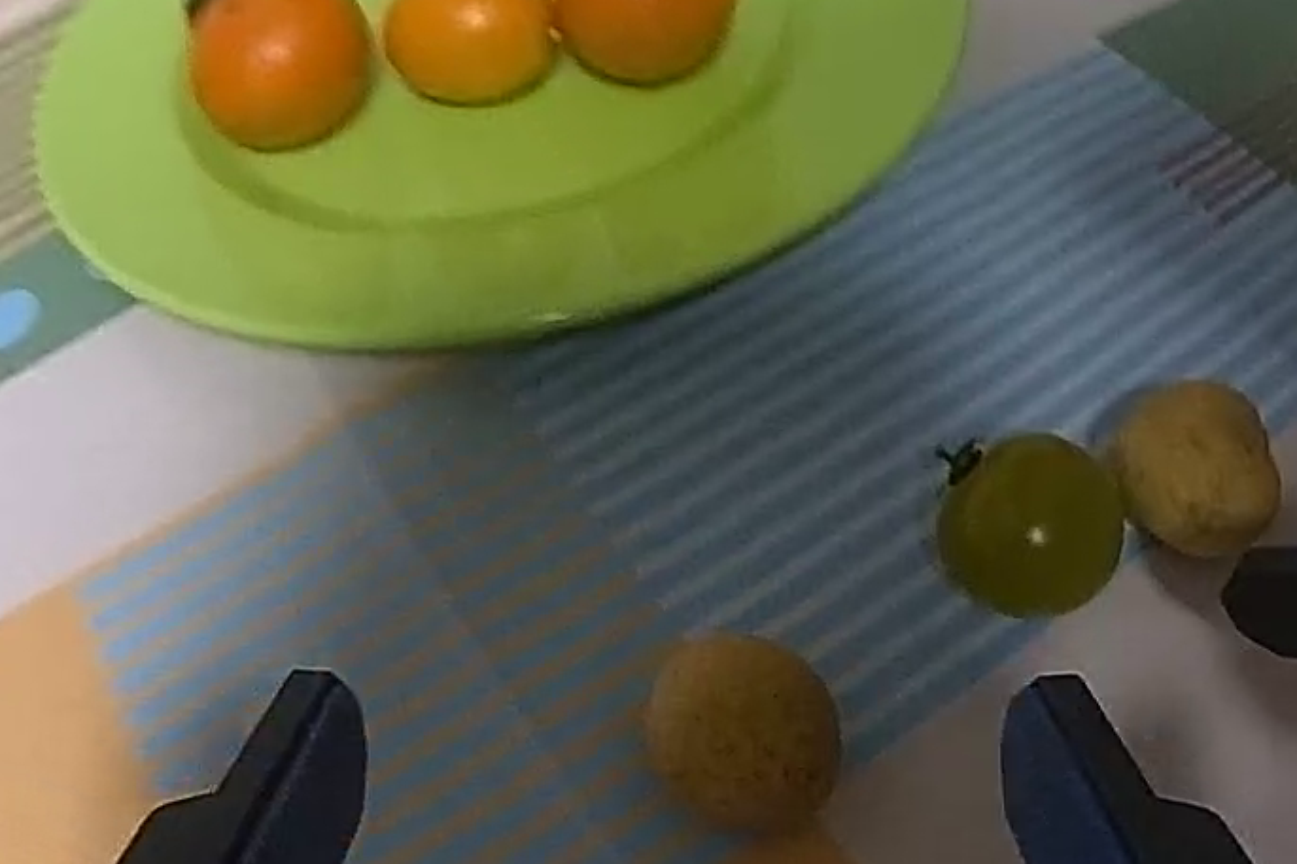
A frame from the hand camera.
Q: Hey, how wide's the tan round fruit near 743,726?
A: 2.6 cm
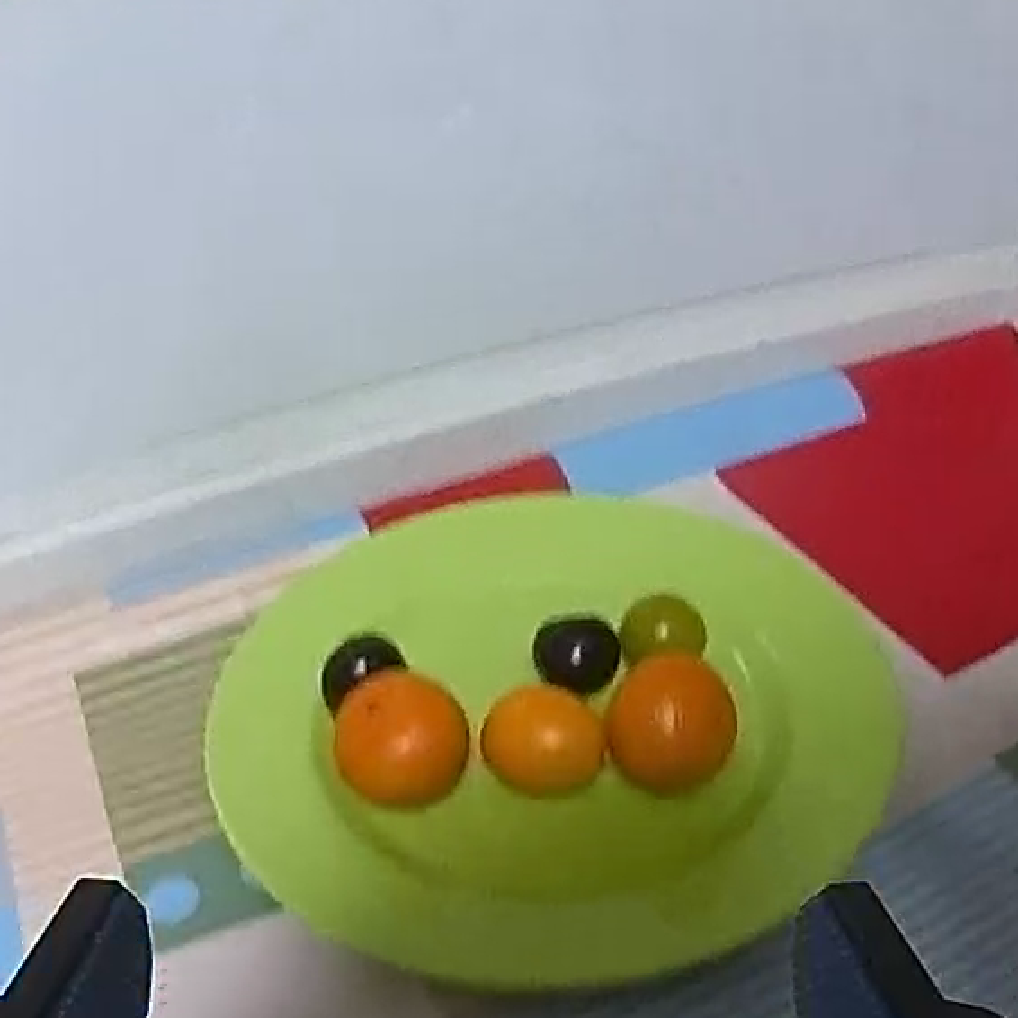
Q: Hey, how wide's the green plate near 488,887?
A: 21.5 cm
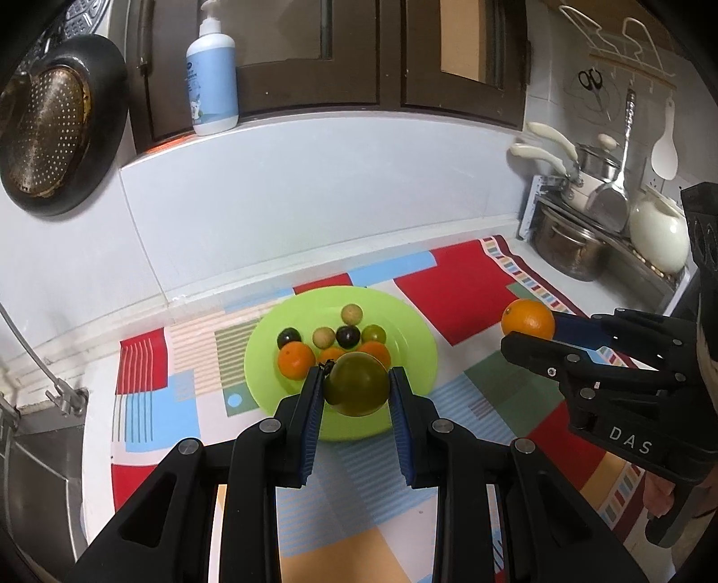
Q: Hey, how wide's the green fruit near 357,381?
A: 2.6 cm
